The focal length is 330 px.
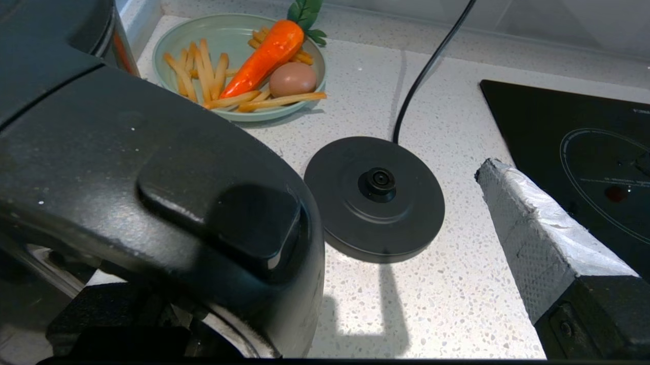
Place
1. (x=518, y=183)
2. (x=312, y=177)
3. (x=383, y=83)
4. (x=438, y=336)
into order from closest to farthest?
(x=518, y=183)
(x=438, y=336)
(x=312, y=177)
(x=383, y=83)

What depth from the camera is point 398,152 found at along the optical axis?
35.6cm

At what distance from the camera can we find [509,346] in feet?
0.875

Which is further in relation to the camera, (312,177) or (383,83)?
(383,83)

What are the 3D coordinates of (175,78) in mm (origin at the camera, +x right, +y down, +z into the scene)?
(-172, -120, 381)

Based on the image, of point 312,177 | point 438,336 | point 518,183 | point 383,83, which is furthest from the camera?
point 383,83

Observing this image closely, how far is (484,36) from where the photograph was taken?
1.692ft

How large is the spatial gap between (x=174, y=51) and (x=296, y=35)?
0.151 m

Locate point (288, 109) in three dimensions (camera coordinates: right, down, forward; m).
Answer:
(-0.039, -0.079, 0.359)

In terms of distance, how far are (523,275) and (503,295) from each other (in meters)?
0.240

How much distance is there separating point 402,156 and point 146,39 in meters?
0.348

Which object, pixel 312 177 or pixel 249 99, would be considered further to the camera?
pixel 249 99

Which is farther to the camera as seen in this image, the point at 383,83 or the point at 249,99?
the point at 383,83

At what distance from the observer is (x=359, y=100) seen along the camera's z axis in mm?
424

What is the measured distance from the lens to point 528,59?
1.747ft

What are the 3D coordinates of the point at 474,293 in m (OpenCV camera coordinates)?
(0.133, 0.098, 0.290)

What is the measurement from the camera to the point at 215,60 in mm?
416

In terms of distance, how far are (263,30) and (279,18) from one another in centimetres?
4.1

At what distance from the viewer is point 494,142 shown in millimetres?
419

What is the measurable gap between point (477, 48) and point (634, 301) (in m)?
0.539

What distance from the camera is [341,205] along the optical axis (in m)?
0.308

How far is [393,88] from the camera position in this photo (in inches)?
17.70

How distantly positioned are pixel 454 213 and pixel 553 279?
0.272 meters
